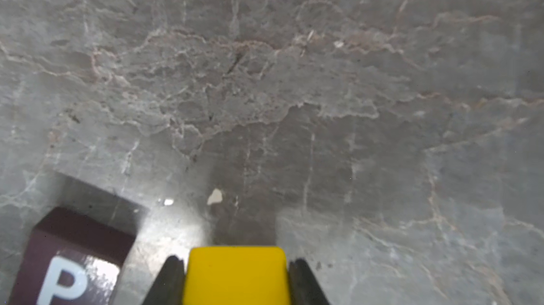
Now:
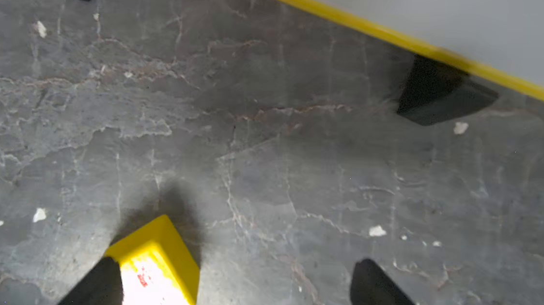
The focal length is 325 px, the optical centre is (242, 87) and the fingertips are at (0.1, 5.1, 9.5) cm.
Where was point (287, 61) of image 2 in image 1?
[524, 44]
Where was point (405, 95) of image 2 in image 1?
out of view
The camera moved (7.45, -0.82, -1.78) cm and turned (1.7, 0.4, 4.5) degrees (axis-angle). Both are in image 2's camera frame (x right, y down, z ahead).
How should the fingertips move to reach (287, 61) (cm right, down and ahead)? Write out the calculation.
Same point in image 1: (524, 44)
Lens distortion: small
Corrected for the turn = (524, 44) rotated by (-1.7, -0.4, -4.5) degrees = (515, 32)
Parallax in x = 515 - 287 = 228 px
Pixels from centre = 515 - 242 = 273 px
Depth = (focal length * move right - pixels from centre * move ahead) / parallax = (325 * 7.45 - 273 * (-1.78)) / 228 = (2421.25 - (-485.94)) / 228 = 2907.19 / 228 = 12.8 cm
Right of the camera = (x - centre x) * depth / focal length = (287 - 242) * 12.8 / 325 = 1.8 cm
Down from the camera = (y - centre y) * depth / focal length = (61 - 87) * 12.8 / 325 = -1.0 cm
Offset = (right, down, depth) - fingertips = (1.8, -1.0, 12.8) - (0.1, 5.1, 9.5) = (1.7, -6.1, 3.3) cm
Between the fingers? no
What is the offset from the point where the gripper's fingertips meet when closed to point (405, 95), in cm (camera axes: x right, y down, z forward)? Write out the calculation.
Same point in image 1: out of view, so can't triangulate
Estimated depth ≈ 12.7 cm
Right of the camera = (x - centre x) * depth / focal length = (405 - 242) * 12.7 / 325 = 6.4 cm
Down from the camera = (y - centre y) * depth / focal length = (95 - 87) * 12.7 / 325 = 0.3 cm
Offset = (right, down, depth) - fingertips = (6.4, 0.3, 12.7) - (0.1, 5.1, 9.5) = (6.3, -4.8, 3.2) cm
Between the fingers? no
